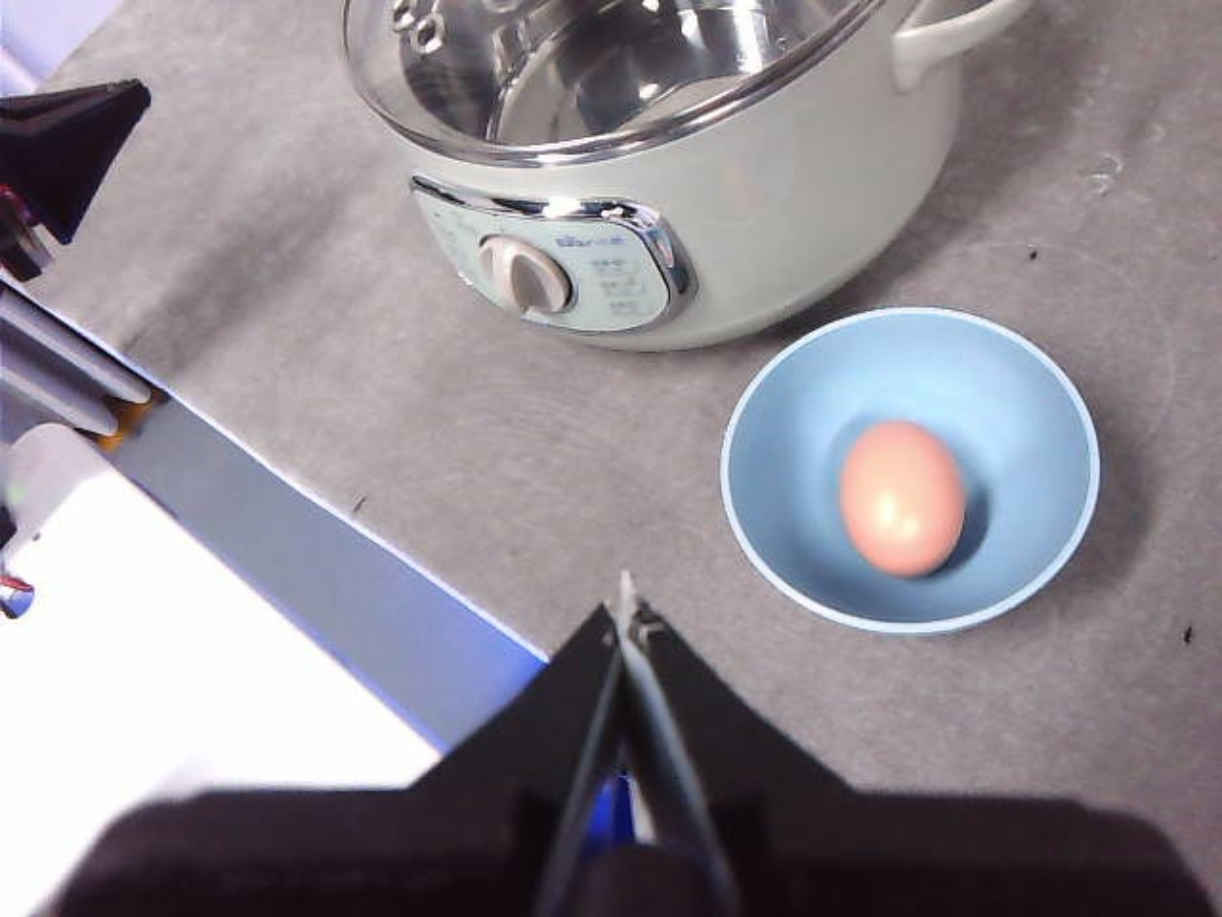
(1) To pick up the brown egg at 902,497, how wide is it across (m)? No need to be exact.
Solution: 0.04
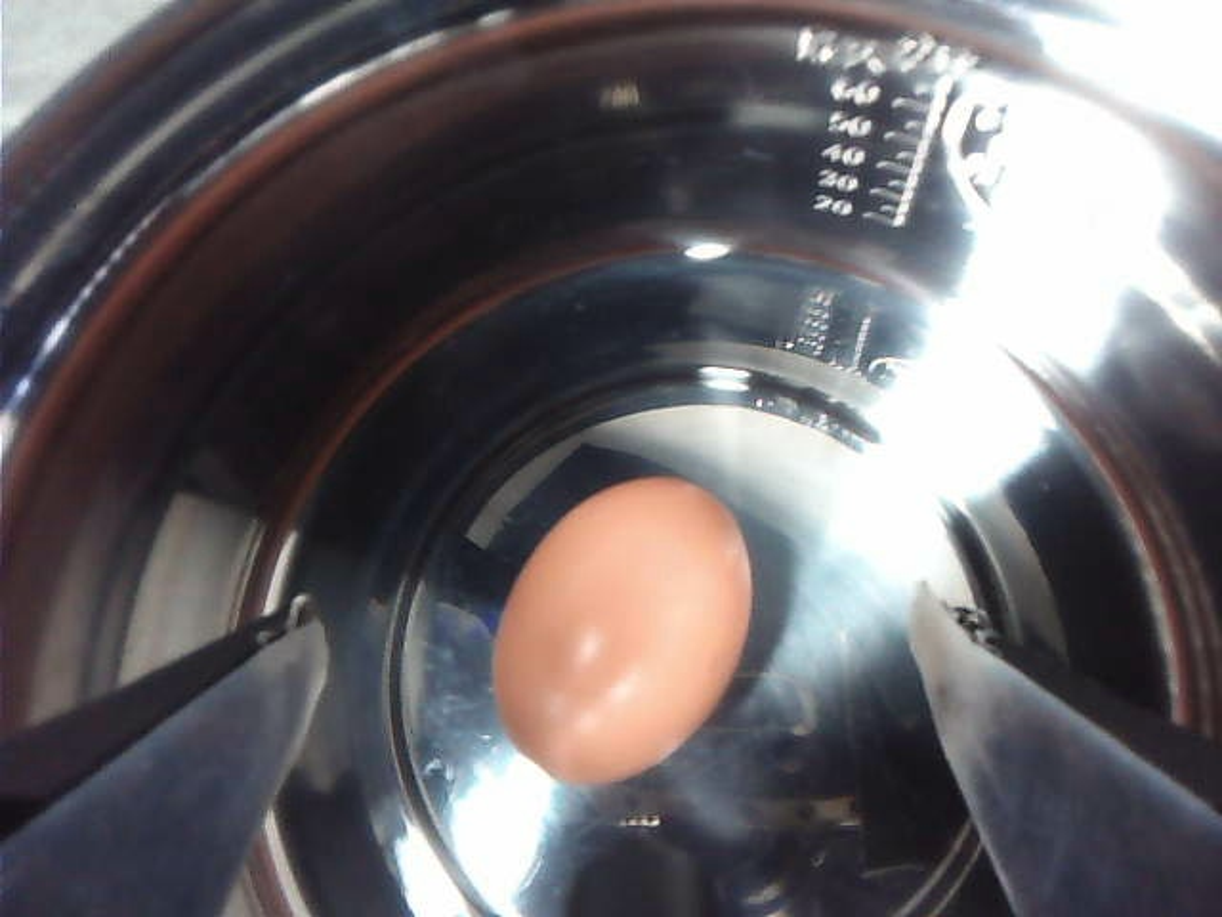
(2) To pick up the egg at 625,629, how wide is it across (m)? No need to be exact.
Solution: 0.04
